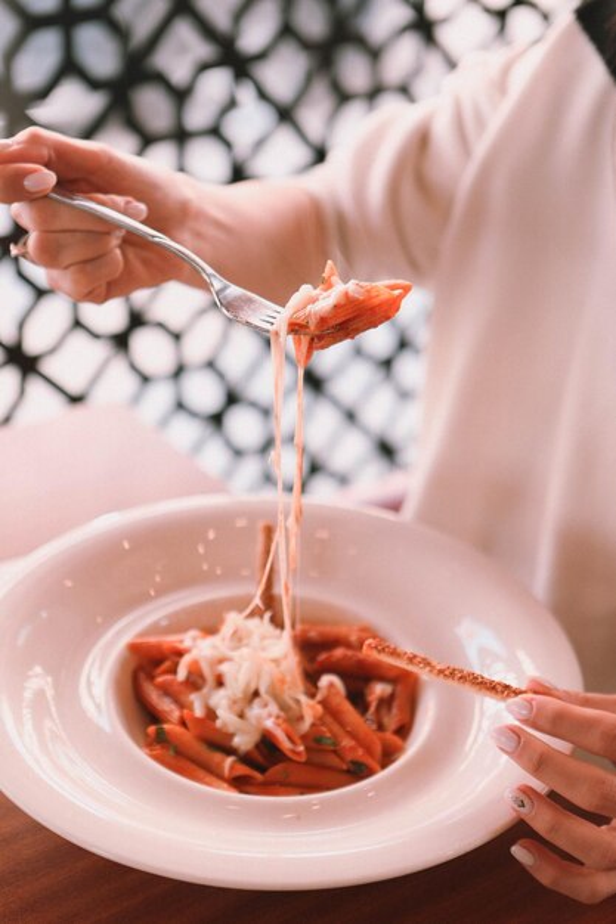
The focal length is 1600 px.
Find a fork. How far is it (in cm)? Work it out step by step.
Position in the image: (216, 284)
Edges: (56, 189), (275, 322)
Apparent span = √((275 − 56)² + (322 − 189)²) = 256 px
True span ≈ 13.1 cm
Depth = focal length × true span / apparent span = 1600 × 13.1 / 256 = 81.9 cm
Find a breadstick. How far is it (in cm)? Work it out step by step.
Position in the image: (440, 670)
Edges: (364, 644), (519, 695)
Apparent span = √((519 − 364)² + (695 − 644)²) = 163 px
True span ≈ 7.9 cm
Depth = focal length × true span / apparent span = 1600 × 7.9 / 163 = 77.5 cm
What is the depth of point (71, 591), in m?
0.89
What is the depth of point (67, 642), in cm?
87.0
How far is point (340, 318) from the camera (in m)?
0.78
